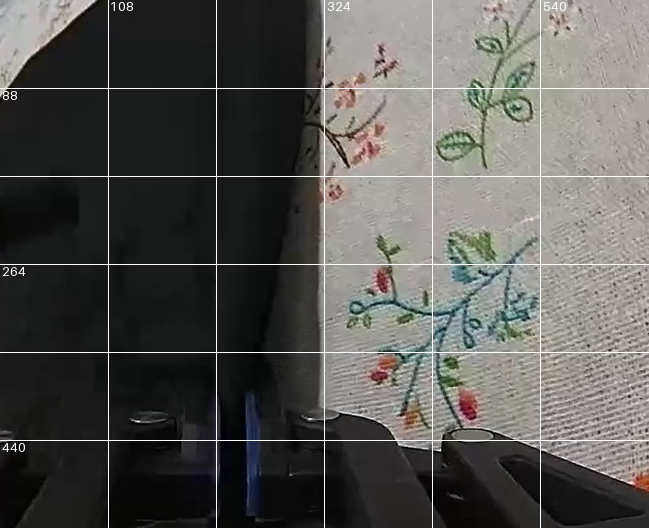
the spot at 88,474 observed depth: 7.8 centimetres
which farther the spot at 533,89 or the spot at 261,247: the spot at 261,247
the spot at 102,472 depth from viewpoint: 7.9 centimetres
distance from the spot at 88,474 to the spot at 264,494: 2.6 centimetres
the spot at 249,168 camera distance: 18.0 centimetres
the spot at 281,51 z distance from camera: 19.7 centimetres
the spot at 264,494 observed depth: 9.4 centimetres
